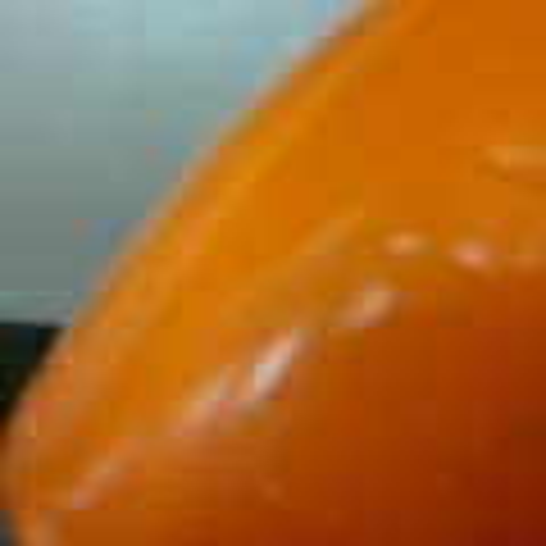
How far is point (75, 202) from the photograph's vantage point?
0.283 ft

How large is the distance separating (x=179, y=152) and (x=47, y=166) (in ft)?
0.054

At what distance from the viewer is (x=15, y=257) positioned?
8.9 centimetres

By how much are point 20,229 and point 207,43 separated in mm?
33

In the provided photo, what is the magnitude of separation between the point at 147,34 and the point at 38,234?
2.9 cm

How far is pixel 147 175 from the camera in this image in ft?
0.276

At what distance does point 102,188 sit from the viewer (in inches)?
3.36

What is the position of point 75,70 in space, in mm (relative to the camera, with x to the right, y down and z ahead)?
(-25, -26, 80)

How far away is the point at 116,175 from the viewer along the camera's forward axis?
0.277ft

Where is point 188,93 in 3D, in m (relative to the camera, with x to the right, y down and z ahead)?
(-0.012, -0.023, 0.080)

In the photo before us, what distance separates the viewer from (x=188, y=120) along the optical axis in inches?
3.20

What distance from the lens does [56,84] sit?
8.1 centimetres

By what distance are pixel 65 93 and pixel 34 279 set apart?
0.024 m

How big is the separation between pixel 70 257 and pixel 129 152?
1.6cm

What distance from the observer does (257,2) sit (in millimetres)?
78

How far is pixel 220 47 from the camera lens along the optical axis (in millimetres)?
79

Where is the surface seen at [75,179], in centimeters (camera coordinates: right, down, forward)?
(-2.7, -1.4, 8.5)
